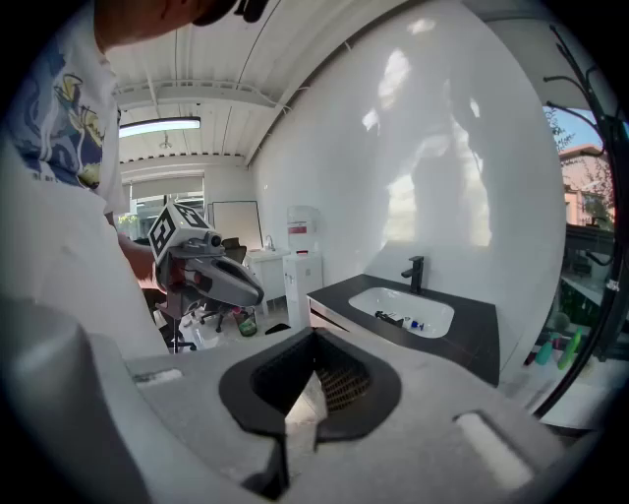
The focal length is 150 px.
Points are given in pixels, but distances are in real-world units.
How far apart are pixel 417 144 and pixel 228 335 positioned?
229.0cm

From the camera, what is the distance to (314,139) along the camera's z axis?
1235 millimetres

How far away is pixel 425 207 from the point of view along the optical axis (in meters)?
0.628

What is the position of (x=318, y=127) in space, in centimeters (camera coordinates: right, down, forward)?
(3.0, -117.0, 114.6)

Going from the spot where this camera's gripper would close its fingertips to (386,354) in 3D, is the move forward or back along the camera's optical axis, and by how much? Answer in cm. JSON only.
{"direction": "back", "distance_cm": 4.4}

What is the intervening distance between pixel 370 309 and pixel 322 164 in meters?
1.192

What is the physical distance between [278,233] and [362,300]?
5.974 feet

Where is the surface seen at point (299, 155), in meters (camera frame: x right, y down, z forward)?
(-0.185, -1.092, 1.480)

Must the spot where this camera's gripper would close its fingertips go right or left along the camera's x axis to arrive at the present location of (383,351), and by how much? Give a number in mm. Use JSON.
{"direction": "right", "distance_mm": 43}

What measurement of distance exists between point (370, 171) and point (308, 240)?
2.493 ft

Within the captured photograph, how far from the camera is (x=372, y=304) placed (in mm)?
744

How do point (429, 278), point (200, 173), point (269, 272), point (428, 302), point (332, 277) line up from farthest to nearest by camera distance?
point (200, 173), point (269, 272), point (332, 277), point (429, 278), point (428, 302)

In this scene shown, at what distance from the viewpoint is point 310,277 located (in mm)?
1328

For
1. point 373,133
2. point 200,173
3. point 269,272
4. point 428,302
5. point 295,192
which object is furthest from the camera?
point 200,173

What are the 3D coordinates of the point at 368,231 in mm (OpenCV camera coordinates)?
(345, -137, 942)

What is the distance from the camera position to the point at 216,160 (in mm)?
2751

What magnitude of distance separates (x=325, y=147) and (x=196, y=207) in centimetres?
335.9

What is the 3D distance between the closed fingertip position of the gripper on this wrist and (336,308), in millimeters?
542

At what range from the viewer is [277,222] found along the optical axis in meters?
2.227

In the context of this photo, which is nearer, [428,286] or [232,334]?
[428,286]

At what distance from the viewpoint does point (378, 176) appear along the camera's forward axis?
80.7 cm

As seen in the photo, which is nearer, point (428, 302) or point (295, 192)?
point (428, 302)

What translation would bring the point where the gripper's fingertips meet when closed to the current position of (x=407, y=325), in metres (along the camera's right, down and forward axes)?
(0.430, 0.283, 0.475)

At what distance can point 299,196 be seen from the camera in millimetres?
1598

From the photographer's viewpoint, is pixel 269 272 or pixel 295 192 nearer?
pixel 295 192

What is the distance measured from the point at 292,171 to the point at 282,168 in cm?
31.9

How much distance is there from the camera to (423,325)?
544 mm
